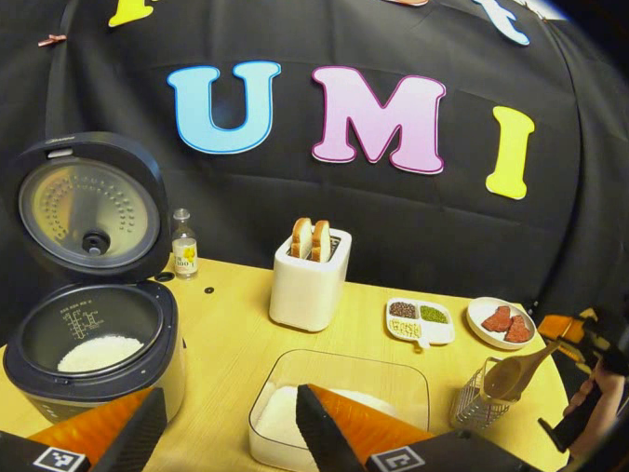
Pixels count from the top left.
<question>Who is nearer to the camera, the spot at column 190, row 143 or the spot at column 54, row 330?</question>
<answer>spot at column 54, row 330</answer>
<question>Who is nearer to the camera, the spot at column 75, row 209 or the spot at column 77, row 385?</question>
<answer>spot at column 77, row 385</answer>
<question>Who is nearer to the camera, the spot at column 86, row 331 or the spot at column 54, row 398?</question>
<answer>spot at column 54, row 398</answer>
